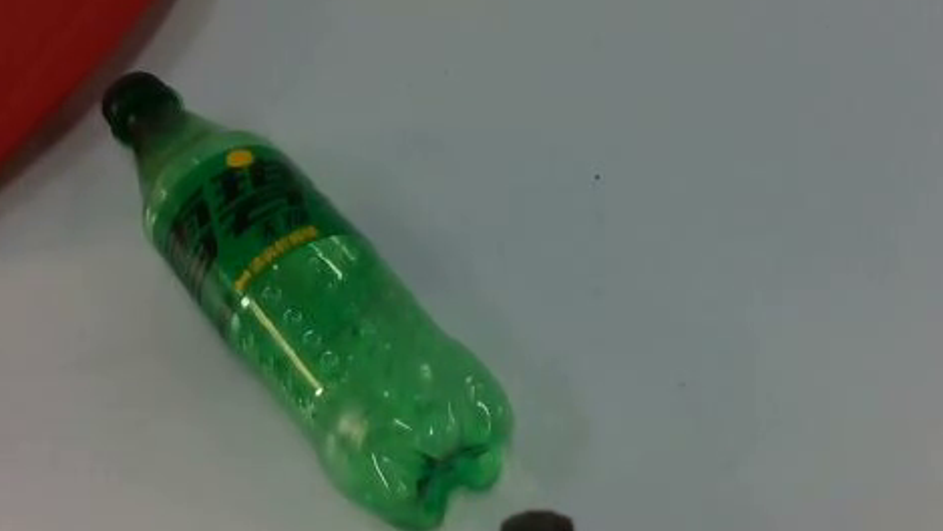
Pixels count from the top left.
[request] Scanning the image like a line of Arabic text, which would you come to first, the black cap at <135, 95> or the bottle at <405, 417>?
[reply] the bottle
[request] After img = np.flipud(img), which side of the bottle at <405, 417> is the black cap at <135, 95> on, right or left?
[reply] left
